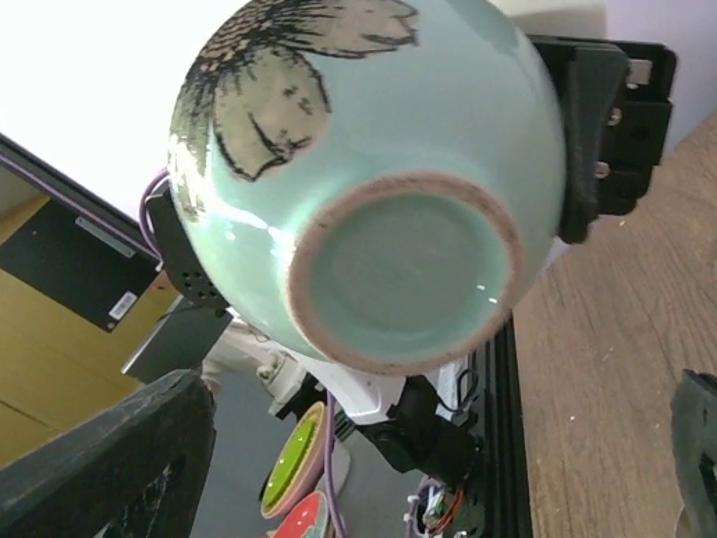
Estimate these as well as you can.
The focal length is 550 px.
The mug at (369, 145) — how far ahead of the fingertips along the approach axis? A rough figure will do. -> approx. 4 cm
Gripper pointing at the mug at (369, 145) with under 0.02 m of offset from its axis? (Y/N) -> N
